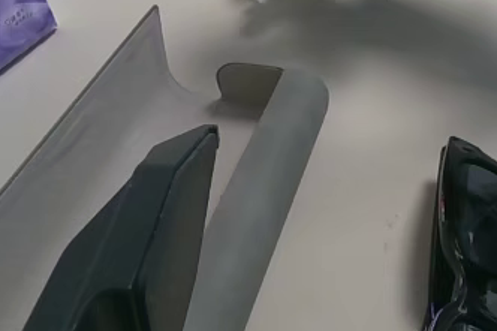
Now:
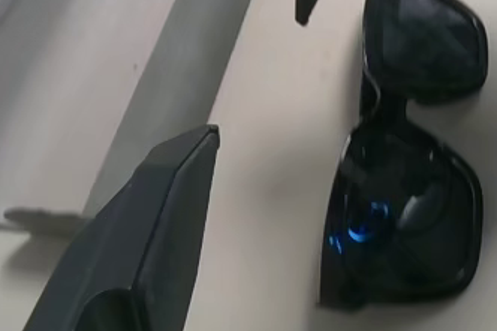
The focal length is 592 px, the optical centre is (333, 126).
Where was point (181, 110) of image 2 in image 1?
[244, 268]
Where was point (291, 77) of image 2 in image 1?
[353, 242]
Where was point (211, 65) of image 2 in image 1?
[274, 220]
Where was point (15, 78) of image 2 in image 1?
[65, 210]
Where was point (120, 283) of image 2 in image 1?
on the gripper
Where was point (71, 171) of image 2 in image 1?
hidden
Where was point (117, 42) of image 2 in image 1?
hidden
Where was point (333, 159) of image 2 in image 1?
out of view
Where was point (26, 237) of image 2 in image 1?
out of view
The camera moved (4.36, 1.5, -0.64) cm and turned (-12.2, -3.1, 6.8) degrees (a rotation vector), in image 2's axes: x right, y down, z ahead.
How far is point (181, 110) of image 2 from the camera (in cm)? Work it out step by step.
Match in image 1: (244, 268)
Lens distortion: small
Corrected for the turn = (244, 268) rotated by (12.2, 3.1, -6.8) degrees = (288, 146)
Parallax in x = 288 - 181 = 107 px
Pixels from centre = 288 - 333 = -45 px
Depth = (focal length * move right - pixels from centre * move ahead) / parallax = (592 * 4.36 - (-45) * (-0.64)) / 107 = (2581.12 - 28.8) / 107 = 2552.32 / 107 = 23.9 cm
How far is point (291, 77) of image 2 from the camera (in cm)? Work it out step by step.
Match in image 1: (353, 242)
Lens distortion: small
Corrected for the turn = (353, 242) rotated by (12.2, 3.1, -6.8) degrees = (391, 110)
Parallax in x = 391 - 291 = 100 px
Pixels from centre = 391 - 333 = 58 px
Depth = (focal length * move right - pixels from centre * move ahead) / parallax = (592 * 4.36 - 58 * (-0.64)) / 100 = (2581.12 - (-37.12)) / 100 = 2618.24 / 100 = 26.2 cm
